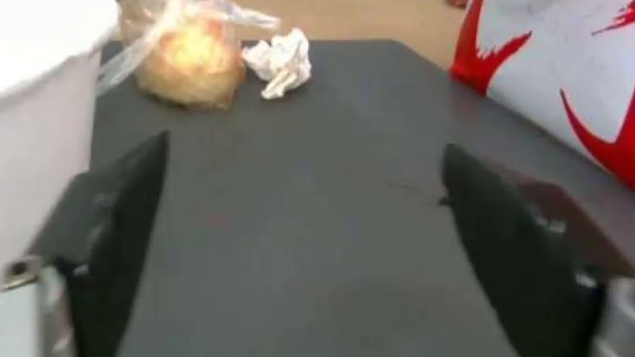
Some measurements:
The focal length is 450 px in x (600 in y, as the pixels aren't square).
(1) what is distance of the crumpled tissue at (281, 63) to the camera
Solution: about 40.7 cm
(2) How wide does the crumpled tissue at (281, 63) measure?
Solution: about 5.4 cm
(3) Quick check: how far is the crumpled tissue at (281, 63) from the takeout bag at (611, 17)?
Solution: about 25.7 cm
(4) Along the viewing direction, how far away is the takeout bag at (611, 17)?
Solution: about 33.2 cm
